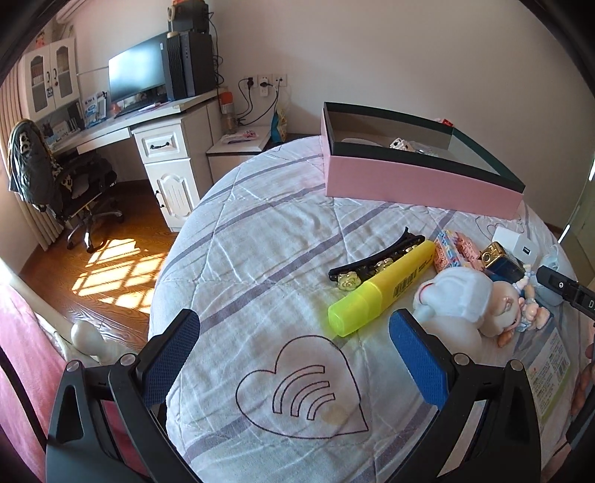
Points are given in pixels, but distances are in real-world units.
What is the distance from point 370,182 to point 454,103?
1472 millimetres

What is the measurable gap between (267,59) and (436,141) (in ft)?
3.69

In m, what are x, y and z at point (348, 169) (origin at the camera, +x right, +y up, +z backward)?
(0.054, 0.073, -0.207)

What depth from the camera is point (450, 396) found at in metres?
0.05

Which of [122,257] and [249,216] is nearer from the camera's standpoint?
[249,216]

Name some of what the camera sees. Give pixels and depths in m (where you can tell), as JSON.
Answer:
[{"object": "black hair clip", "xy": [376, 258], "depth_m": 0.156}, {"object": "yellow highlighter", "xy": [383, 288], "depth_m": 0.125}, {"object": "clear packet", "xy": [550, 375]}, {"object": "white elephant toy", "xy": [454, 297], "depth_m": 0.090}, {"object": "desk", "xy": [149, 123], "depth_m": 0.781}, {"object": "pink box", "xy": [420, 178], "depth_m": 0.203}]

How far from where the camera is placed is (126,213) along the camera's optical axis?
1.42 metres

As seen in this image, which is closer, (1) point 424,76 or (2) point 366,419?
(2) point 366,419

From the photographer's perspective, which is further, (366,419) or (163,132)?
(163,132)

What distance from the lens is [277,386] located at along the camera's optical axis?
10.3 centimetres

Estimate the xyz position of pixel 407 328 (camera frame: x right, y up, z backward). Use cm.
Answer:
(5.0, -3.7, -8.8)

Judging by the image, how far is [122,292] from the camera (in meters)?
0.95

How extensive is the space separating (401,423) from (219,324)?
4.75 inches

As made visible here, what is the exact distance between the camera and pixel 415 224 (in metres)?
0.20

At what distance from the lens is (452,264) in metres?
0.14

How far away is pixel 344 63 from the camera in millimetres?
956

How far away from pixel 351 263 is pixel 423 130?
38.1 centimetres

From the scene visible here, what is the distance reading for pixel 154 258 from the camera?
1.11m
